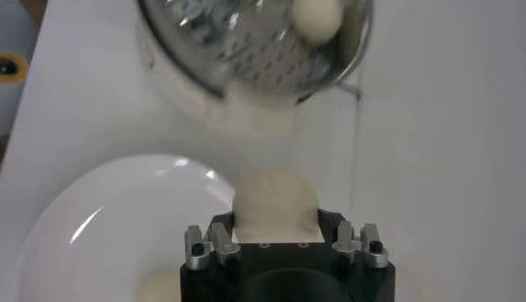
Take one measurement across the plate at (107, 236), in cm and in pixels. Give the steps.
Actual span ≈ 16.5 cm
Opposite edges: (77, 180), (146, 273)
Span in the image = √((146 − 77)² + (273 − 180)²) = 116 px
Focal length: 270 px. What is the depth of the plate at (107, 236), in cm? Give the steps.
Distance = focal length × actual span / span in the image = 270 × 16.5 / 116 = 38.4 cm
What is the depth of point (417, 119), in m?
0.721
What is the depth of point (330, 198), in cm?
57.2
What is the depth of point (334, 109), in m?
0.600
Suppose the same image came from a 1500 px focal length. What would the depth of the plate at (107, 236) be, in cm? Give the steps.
Distance = focal length × actual span / span in the image = 1500 × 16.5 / 116 = 213.4 cm
